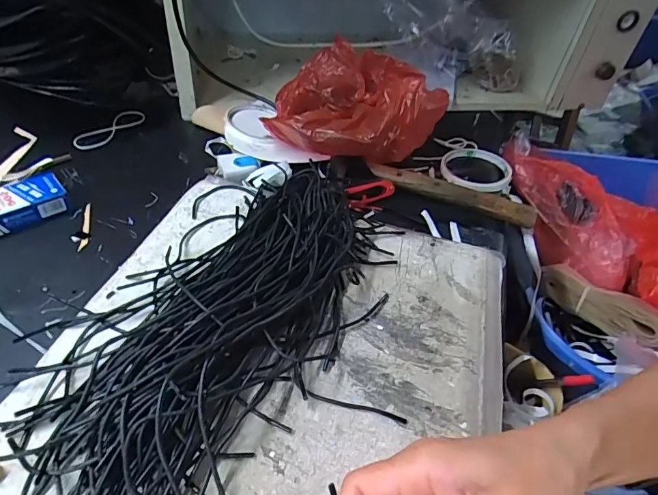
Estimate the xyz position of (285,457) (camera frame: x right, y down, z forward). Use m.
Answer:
(-0.027, 0.128, 0.271)

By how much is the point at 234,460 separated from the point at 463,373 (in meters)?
0.169

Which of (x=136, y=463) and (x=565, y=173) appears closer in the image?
(x=136, y=463)

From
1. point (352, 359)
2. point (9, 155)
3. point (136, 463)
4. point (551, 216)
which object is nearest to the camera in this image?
point (136, 463)

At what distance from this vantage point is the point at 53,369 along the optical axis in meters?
0.291

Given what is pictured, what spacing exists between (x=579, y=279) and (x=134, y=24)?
707mm

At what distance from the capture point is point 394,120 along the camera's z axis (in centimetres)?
46.7

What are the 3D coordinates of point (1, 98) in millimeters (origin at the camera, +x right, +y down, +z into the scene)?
(-372, -170, 504)

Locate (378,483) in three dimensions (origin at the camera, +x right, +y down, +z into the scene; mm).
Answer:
(23, 108, 203)

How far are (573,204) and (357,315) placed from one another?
1.747 ft

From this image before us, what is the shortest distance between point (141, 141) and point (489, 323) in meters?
0.465

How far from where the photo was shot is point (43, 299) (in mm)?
371

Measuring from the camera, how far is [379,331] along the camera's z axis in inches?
13.49

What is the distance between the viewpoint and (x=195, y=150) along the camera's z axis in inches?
21.74

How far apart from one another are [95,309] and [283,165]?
253mm

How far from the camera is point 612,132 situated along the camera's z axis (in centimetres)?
199.8

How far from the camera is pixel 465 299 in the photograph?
375 millimetres

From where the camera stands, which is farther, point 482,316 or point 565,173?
point 565,173

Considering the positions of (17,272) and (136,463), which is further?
(17,272)

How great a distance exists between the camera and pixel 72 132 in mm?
540

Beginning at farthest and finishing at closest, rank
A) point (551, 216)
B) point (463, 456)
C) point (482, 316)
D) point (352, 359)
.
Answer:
point (551, 216)
point (482, 316)
point (352, 359)
point (463, 456)

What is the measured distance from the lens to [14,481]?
0.246 meters

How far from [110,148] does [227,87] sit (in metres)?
0.183
